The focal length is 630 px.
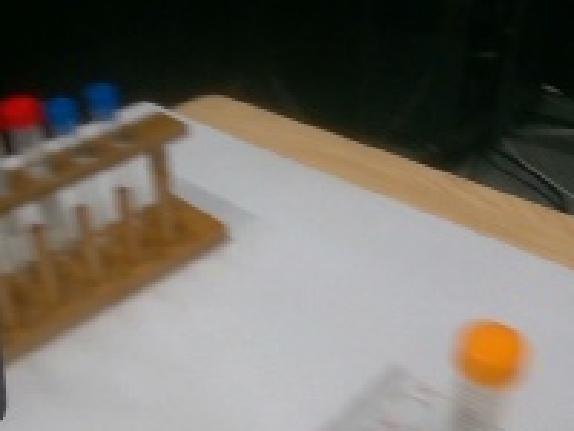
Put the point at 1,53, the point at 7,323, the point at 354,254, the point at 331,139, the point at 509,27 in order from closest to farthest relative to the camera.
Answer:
1. the point at 7,323
2. the point at 354,254
3. the point at 331,139
4. the point at 1,53
5. the point at 509,27

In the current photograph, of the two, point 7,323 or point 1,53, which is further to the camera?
point 1,53

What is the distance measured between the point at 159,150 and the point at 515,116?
5.376 ft

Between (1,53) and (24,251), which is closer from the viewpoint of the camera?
(24,251)

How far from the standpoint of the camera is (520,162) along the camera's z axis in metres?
1.846

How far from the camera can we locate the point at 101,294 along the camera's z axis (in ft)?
1.283

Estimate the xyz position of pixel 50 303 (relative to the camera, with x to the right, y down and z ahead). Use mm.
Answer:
(-150, 55, 381)

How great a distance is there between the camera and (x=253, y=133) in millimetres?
662

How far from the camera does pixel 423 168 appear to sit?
59.1 cm

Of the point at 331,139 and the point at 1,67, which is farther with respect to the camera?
the point at 1,67

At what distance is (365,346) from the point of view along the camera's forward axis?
14.55 inches

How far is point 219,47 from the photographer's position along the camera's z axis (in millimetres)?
1613

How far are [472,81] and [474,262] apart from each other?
52.93 inches

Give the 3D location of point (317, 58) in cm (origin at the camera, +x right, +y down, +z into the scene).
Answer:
(7.5, -40.8, 168.5)

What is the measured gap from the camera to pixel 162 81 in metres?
1.443

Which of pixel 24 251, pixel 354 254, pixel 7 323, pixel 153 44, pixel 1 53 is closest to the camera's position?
pixel 7 323

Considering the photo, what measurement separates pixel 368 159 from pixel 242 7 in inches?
46.19

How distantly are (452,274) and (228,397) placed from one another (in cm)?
17.8

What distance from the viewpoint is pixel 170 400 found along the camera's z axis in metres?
0.335

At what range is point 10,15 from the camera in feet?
3.406

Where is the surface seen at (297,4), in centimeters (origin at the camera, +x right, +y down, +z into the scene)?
(2.1, -53.3, 163.4)

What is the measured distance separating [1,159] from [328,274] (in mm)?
220

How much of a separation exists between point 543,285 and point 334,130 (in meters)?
1.388
